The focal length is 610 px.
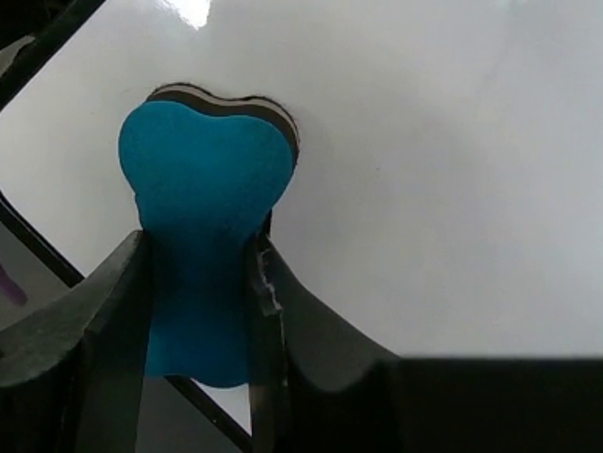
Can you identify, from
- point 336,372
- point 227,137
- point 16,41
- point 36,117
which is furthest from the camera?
point 16,41

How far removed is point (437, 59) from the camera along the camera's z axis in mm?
144

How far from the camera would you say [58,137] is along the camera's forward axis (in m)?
0.150

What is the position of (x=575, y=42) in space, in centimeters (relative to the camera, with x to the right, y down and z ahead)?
(6.2, -4.2, 14.3)

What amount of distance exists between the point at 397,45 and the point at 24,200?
105 millimetres

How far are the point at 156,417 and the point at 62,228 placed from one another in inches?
9.35

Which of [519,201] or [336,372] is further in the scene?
[519,201]

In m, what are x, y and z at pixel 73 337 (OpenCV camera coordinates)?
(-0.032, 0.016, 0.083)

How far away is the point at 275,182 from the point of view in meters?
0.130

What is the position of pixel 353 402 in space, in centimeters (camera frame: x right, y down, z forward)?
(0.3, 1.2, 4.4)

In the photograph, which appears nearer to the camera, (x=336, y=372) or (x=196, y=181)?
(x=336, y=372)

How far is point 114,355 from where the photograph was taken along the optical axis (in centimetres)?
9.0

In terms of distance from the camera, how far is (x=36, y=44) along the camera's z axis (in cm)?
13.9

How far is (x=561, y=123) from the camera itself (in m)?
0.152

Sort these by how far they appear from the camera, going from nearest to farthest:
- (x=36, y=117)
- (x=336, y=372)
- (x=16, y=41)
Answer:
(x=336, y=372), (x=36, y=117), (x=16, y=41)

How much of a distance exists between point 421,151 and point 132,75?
74mm

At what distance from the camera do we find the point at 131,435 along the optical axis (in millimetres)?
111

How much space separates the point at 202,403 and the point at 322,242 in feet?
0.214

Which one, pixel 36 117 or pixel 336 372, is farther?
pixel 36 117

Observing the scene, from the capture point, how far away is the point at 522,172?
0.515 ft

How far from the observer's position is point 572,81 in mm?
147

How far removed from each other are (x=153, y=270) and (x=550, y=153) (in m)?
0.100

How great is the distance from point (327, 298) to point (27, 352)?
0.347 ft
